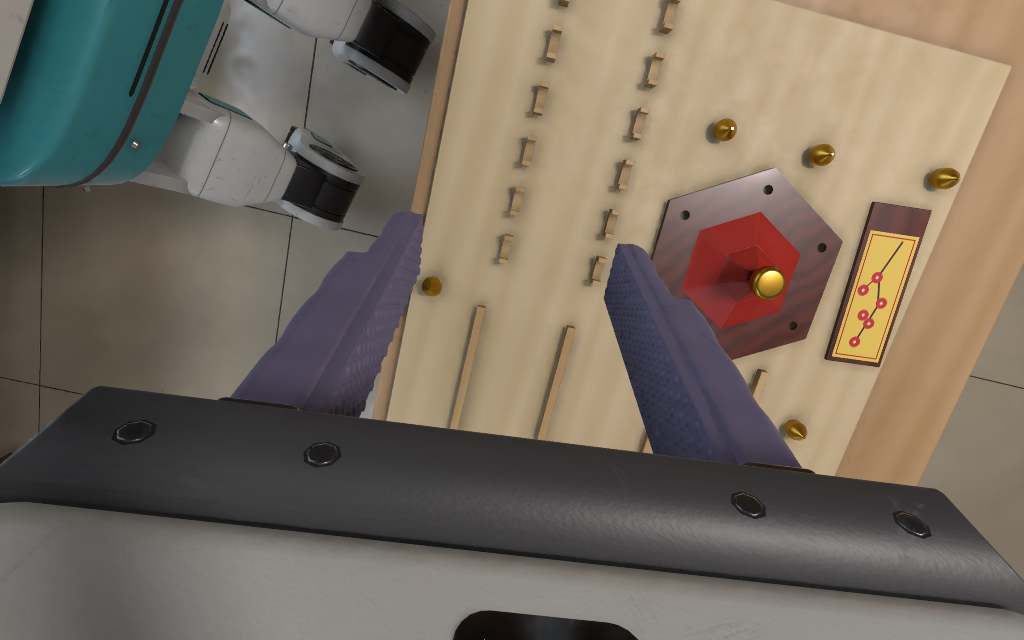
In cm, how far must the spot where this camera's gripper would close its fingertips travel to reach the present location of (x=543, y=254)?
31.3

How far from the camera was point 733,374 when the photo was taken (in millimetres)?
127

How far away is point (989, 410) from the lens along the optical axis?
4.870 ft

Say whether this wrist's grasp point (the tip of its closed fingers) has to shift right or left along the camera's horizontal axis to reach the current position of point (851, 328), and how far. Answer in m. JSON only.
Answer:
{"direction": "right", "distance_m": 0.333}

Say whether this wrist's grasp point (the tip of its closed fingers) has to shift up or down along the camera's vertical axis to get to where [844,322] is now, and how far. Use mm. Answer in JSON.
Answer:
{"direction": "down", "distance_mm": 26}

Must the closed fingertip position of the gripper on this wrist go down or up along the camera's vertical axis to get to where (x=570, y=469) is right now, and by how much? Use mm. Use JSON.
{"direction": "down", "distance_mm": 45}

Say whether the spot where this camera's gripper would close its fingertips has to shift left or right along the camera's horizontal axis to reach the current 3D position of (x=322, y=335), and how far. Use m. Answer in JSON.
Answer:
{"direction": "left", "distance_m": 0.043}

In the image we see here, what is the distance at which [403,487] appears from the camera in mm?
68

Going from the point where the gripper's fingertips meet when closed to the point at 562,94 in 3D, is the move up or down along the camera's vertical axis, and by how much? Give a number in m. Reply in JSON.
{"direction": "up", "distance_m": 0.177}

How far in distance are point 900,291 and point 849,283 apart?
0.051m

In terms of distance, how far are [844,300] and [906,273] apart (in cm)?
6.1

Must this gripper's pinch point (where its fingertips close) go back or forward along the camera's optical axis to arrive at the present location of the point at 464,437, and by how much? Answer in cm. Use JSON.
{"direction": "back", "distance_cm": 12.9}

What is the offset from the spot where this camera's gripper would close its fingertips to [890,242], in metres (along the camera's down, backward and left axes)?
(-0.049, -0.303, -0.356)

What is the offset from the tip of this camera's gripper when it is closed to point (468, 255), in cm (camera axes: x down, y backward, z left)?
(-3.8, -30.9, 4.3)

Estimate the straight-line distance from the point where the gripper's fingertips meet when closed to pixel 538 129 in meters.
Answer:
0.318

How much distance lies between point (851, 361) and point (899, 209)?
0.495 feet

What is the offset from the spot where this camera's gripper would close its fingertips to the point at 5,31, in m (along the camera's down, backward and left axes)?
(-0.119, -0.060, 0.253)

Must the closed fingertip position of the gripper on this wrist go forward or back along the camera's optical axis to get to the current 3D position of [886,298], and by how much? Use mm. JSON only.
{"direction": "forward", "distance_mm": 317}

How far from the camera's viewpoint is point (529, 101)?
48.1 centimetres

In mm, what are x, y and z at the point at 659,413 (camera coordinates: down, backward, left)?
(23, -135, -37)
